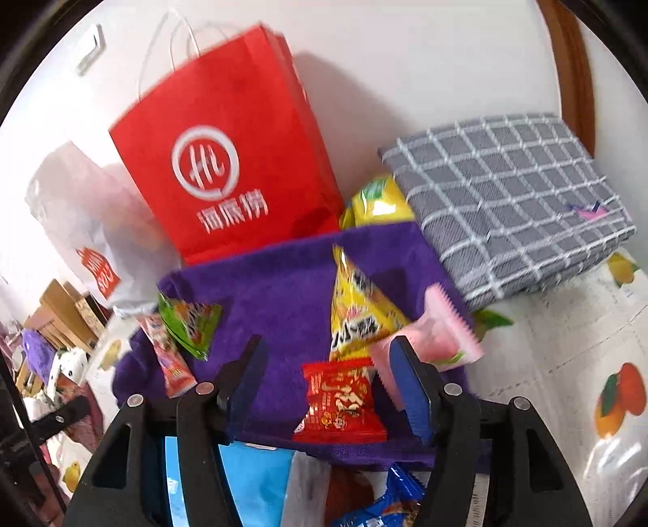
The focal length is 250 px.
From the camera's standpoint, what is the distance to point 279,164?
227 millimetres

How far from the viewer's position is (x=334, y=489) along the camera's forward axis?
11.4cm

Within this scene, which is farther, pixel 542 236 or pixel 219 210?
pixel 219 210

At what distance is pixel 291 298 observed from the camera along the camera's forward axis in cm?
25.7

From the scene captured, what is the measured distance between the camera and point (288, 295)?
0.858 feet

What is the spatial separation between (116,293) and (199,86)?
0.336 m

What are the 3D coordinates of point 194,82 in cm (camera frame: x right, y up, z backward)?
(-13.1, 18.7, -16.1)

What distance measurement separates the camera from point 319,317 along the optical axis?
22.6 centimetres

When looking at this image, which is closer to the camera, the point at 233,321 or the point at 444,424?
the point at 444,424

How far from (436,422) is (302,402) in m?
0.128

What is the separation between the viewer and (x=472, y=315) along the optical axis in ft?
0.573

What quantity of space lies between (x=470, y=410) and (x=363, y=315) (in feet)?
0.363

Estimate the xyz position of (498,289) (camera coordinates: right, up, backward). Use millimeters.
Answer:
(129, -10, -158)

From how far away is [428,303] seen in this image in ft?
0.471

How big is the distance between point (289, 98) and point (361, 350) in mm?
224

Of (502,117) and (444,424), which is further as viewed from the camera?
(502,117)

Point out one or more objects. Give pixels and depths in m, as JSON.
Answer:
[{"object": "yellow packet", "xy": [357, 312], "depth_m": 0.171}, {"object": "green packet", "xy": [190, 320], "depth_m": 0.233}, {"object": "red strip packet", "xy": [166, 357], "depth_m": 0.213}, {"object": "pink packet", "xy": [438, 341], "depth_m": 0.126}, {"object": "small red packet", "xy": [340, 401], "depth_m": 0.135}, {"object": "folded grey checked cloth", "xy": [506, 195], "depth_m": 0.211}]

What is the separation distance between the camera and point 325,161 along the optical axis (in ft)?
0.936
